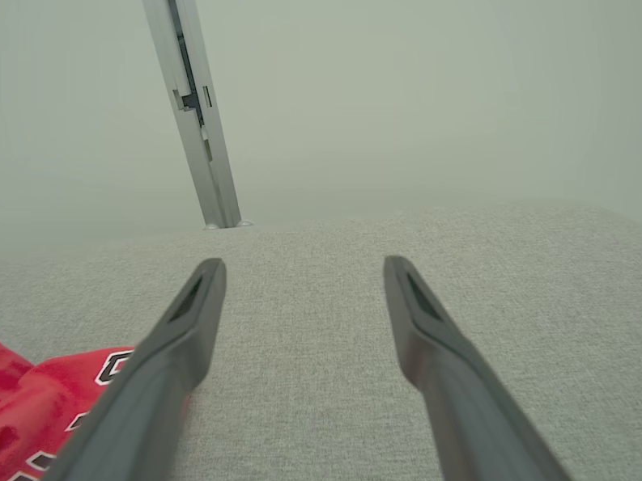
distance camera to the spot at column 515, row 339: 27.8 cm.
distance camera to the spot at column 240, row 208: 77.8 cm.
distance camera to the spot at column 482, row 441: 6.6 cm.
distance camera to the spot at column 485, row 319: 29.6 cm.
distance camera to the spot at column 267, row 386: 25.3 cm.
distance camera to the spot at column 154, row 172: 73.5 cm.
